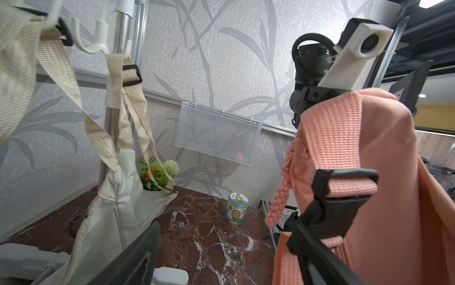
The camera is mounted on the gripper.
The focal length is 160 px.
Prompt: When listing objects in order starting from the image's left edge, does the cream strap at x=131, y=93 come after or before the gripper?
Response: before

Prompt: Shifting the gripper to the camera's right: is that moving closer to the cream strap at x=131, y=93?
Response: no

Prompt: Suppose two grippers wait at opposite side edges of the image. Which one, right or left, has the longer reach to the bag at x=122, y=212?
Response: right

